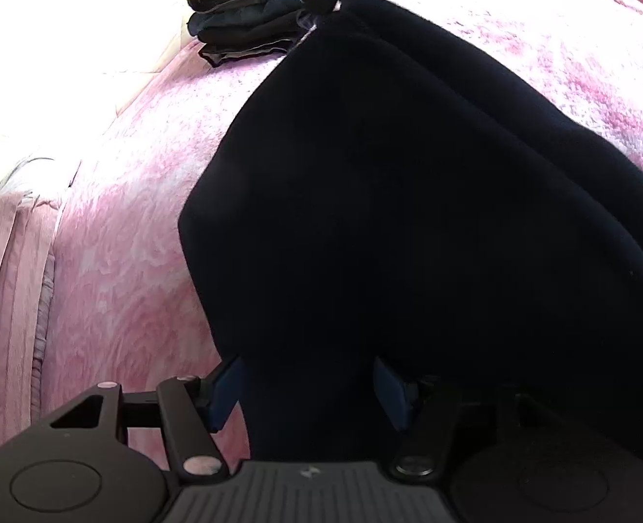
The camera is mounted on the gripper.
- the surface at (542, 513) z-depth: 4 cm
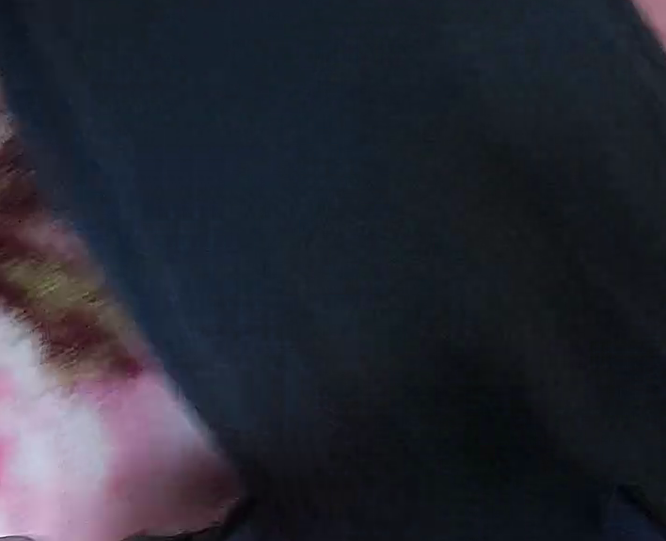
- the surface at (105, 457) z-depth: 16 cm
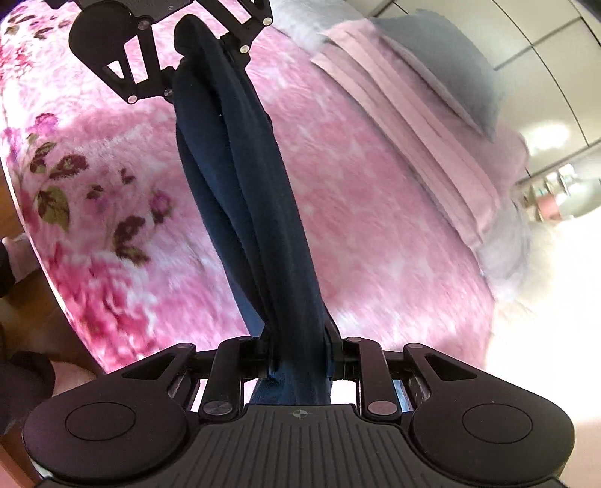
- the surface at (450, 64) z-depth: 53 cm
